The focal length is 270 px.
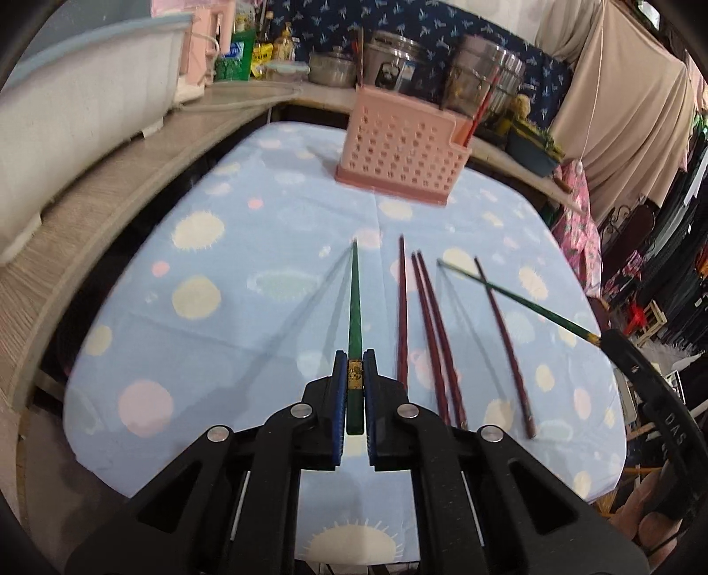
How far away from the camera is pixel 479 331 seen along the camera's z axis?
0.27 m

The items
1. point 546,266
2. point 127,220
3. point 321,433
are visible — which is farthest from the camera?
point 546,266

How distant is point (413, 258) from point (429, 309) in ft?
0.23

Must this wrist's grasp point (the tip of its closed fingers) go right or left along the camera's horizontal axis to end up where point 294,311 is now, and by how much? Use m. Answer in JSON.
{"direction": "left", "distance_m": 0.052}

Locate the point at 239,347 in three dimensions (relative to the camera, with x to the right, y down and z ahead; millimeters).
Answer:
(-91, 48, 197)

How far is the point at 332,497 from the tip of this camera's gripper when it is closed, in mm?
109

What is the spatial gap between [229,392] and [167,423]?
0.06 metres

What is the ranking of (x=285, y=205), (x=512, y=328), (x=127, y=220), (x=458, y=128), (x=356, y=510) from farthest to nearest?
(x=458, y=128) → (x=285, y=205) → (x=512, y=328) → (x=127, y=220) → (x=356, y=510)

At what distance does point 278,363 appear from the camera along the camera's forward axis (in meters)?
0.20

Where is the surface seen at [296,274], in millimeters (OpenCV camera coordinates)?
(-56, -12, 256)

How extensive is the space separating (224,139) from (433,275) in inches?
15.15

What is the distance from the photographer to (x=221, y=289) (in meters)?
0.23

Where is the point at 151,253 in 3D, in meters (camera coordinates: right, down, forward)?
(-0.214, -0.035, 0.227)

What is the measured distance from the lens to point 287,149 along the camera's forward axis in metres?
0.42

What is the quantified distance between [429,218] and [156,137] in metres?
0.42

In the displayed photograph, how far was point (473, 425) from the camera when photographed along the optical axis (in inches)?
7.76

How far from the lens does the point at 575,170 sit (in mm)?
838

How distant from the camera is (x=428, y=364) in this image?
22.8cm

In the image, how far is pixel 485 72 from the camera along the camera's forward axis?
1.970 ft

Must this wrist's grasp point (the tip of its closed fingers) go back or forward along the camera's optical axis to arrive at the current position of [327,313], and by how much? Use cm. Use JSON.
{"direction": "forward", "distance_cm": 10.8}

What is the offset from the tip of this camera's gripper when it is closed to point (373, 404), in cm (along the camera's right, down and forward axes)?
(0.6, 0.2, -5.0)

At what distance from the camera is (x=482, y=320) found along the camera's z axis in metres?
0.28

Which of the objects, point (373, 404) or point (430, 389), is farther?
point (430, 389)

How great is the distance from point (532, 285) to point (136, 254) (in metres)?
0.52

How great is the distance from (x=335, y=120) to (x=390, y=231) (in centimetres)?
48.5

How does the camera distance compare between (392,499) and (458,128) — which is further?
(458,128)

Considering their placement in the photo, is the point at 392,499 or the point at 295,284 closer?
the point at 392,499
